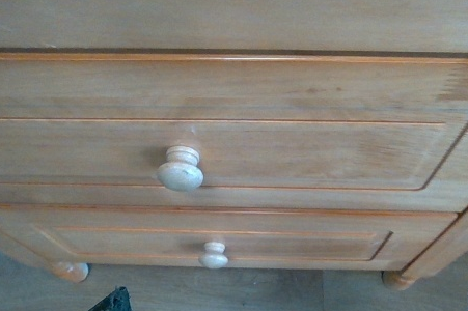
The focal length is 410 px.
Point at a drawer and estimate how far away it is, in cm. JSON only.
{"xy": [291, 239], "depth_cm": 35.0}
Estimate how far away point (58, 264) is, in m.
0.471
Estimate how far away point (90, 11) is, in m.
0.148
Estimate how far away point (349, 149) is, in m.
0.222
